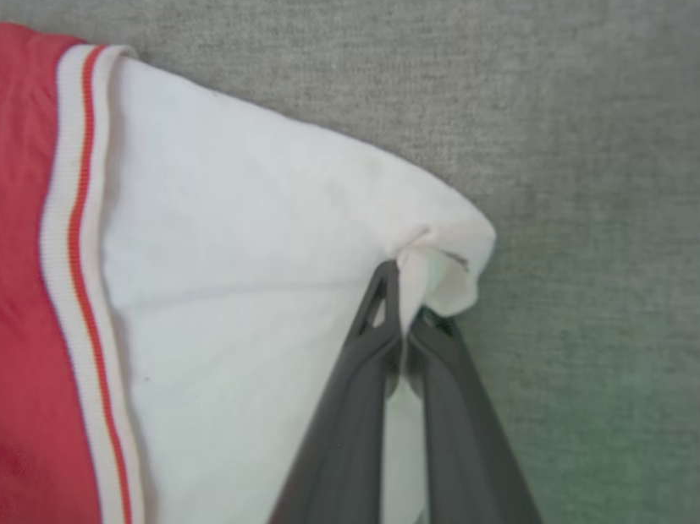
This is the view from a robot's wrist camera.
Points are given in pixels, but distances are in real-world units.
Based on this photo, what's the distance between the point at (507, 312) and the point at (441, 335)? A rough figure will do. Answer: 2 centimetres
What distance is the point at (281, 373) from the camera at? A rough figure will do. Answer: 10 centimetres
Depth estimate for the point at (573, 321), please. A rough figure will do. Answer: 8 centimetres
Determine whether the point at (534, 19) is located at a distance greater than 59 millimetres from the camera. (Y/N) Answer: Y
